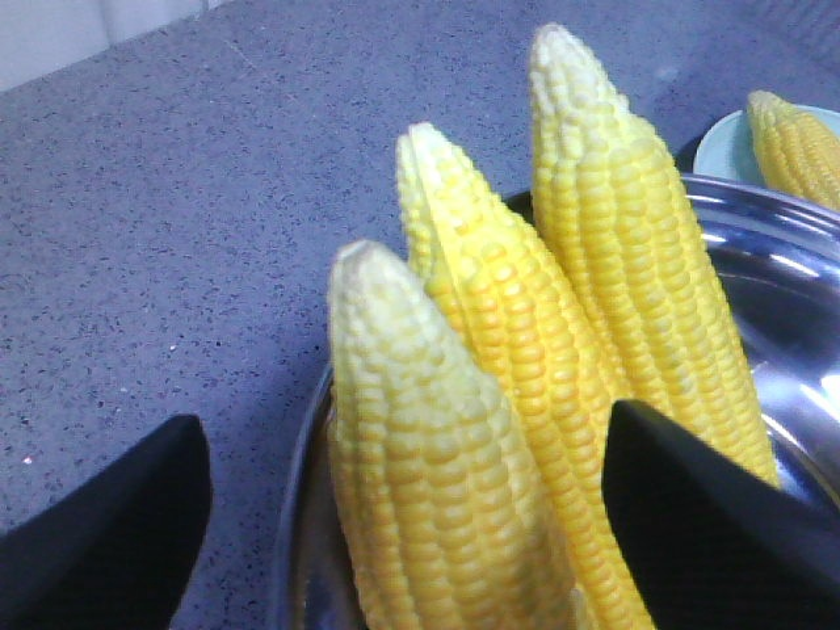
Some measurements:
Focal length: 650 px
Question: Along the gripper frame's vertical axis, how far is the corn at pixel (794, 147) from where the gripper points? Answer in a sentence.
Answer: Shift 0.8 cm up to line up.

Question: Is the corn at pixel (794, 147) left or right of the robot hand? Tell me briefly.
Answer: Going by the photo, right.

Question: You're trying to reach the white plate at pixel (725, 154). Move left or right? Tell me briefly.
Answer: Right.

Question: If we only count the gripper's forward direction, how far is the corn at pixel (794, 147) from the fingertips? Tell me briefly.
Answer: Close to 27.7 cm.

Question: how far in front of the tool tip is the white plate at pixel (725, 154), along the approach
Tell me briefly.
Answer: 31.8 cm from the fingertips.

